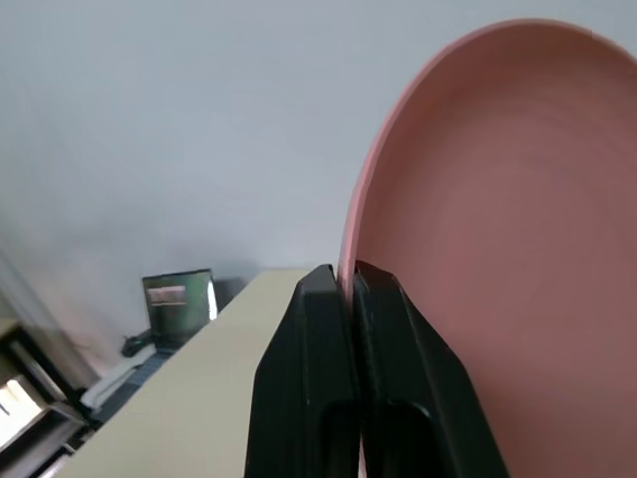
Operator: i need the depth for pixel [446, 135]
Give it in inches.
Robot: about 5.3 in
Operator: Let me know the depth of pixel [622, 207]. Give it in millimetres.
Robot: about 167 mm
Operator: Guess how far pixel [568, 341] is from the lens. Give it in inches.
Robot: about 5.8 in
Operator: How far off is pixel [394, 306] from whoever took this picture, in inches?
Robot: about 3.0 in
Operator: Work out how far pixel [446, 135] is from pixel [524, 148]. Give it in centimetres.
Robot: about 3.6 cm
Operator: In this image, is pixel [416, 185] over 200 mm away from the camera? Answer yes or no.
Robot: no
